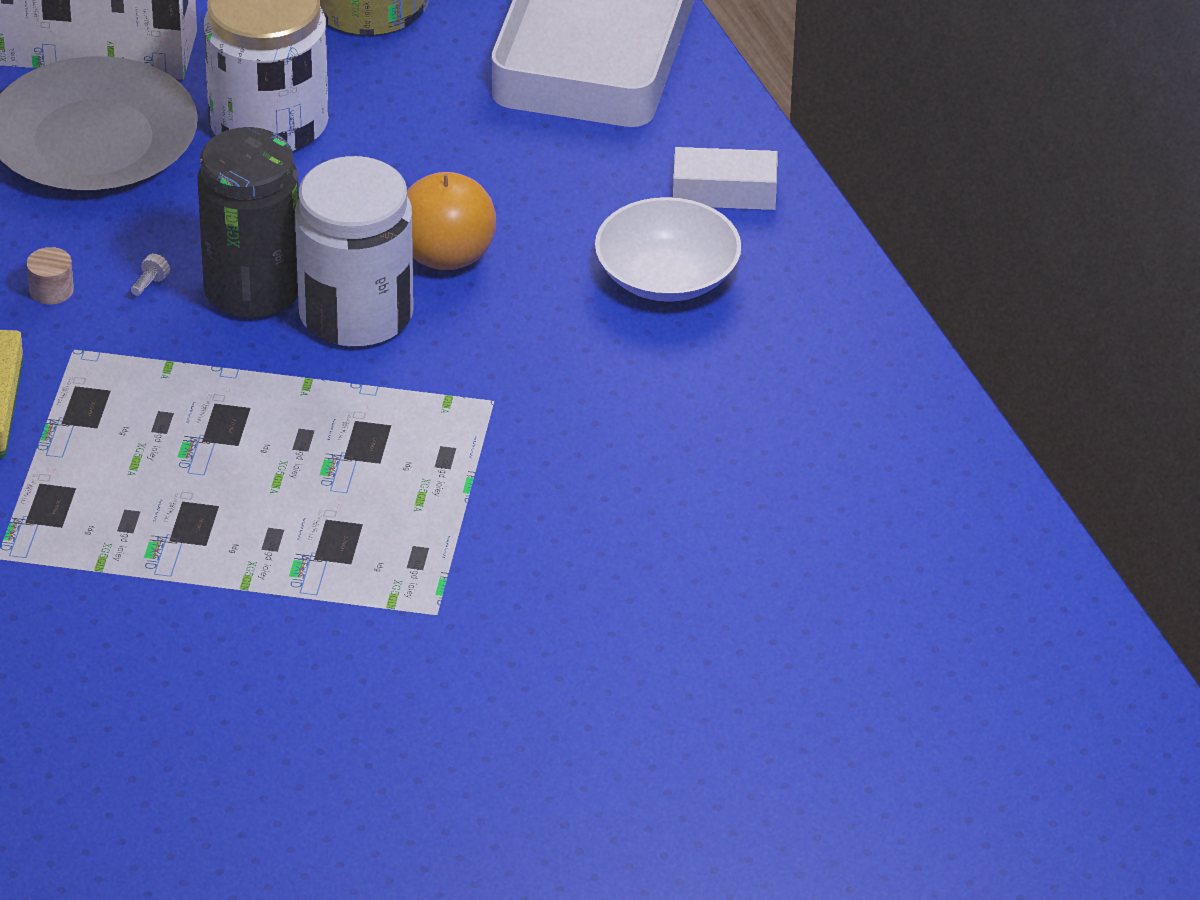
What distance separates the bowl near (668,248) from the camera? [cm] 336 cm or so.
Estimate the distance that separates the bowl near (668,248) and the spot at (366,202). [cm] Just about 25 cm.
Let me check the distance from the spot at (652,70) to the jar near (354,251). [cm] Somewhere around 39 cm.
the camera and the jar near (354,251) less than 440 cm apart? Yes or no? Yes
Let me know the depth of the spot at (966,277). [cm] Around 373 cm.
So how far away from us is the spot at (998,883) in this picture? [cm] It's roughly 293 cm from the lens.
